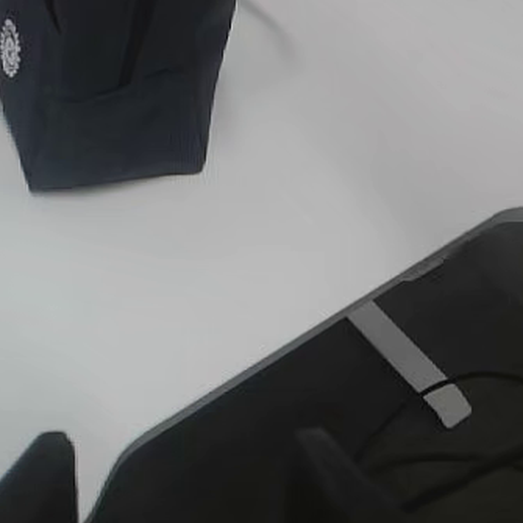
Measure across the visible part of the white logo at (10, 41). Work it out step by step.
Physical size ≈ 3.4 cm
Edges: (10, 19), (10, 77)
Size in pixels = 77 − 19 = 58 px
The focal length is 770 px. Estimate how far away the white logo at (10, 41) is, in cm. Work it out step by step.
Depth = focal length × physical size ÷ size in pixels = 770 × 3.4 ÷ 58 = 45.1 cm
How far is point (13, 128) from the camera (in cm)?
49.8
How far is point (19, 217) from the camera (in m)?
0.479
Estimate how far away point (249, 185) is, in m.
0.511
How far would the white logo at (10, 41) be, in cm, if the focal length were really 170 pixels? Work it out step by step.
Depth = focal length × physical size ÷ size in pixels = 170 × 3.4 ÷ 58 = 10.0 cm
